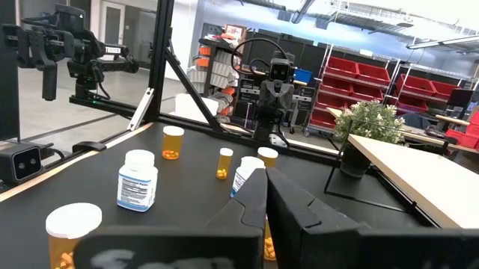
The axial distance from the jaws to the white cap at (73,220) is 9.2 centimeters.
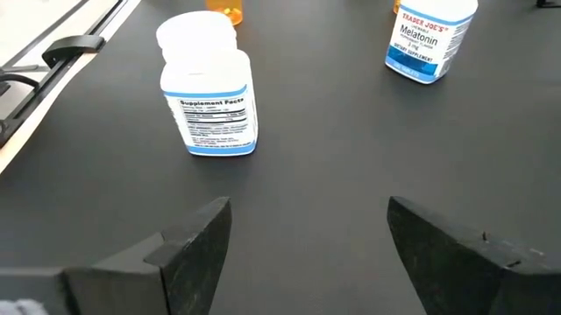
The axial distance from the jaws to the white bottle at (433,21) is 13.4 centimeters.
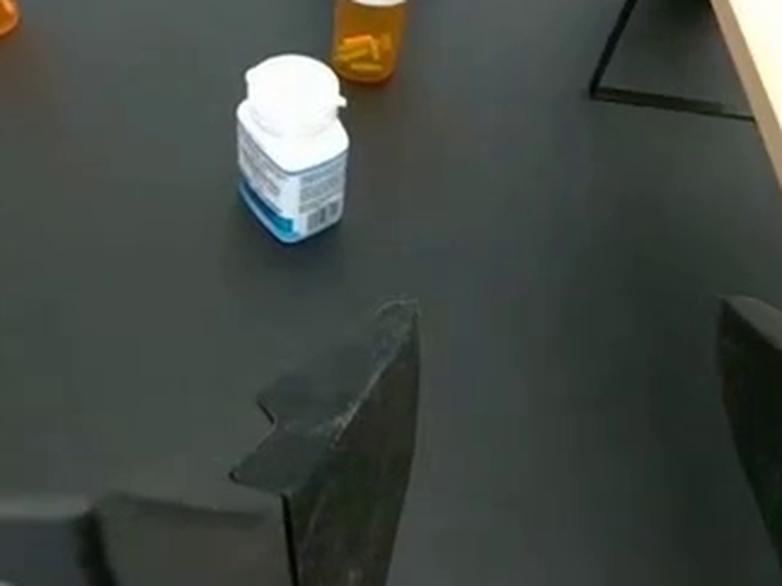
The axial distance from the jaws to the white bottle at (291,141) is 24.0 centimeters.
